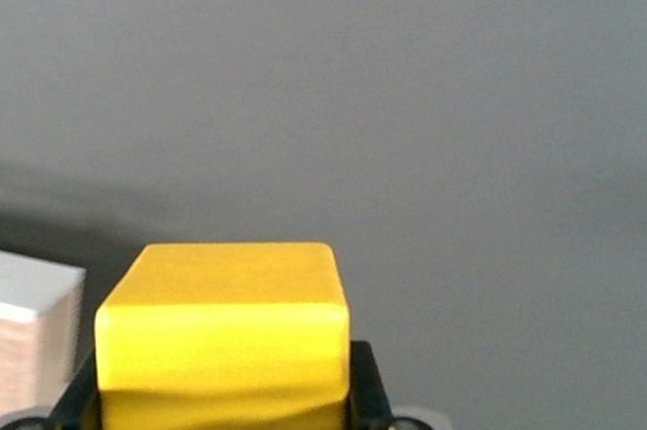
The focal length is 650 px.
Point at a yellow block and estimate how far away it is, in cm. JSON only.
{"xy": [220, 336], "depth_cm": 12.7}
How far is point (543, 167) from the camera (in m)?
0.537
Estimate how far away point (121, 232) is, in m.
0.599
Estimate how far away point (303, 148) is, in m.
0.559
